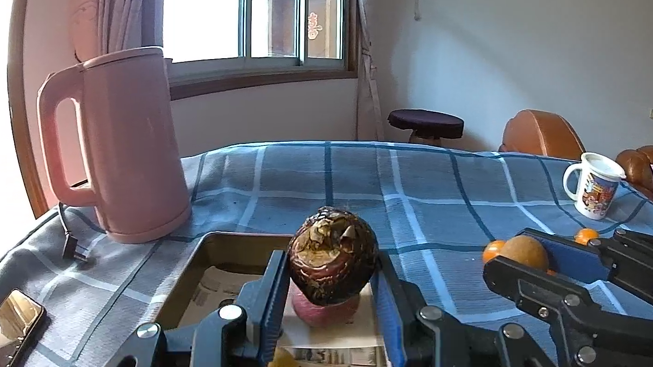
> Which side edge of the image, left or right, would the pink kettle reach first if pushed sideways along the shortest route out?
left
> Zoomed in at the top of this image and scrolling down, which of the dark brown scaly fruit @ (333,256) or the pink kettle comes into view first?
the pink kettle
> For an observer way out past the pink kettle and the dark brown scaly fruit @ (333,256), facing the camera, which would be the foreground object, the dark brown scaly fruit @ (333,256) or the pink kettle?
the pink kettle
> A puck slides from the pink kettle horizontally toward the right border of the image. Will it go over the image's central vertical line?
yes
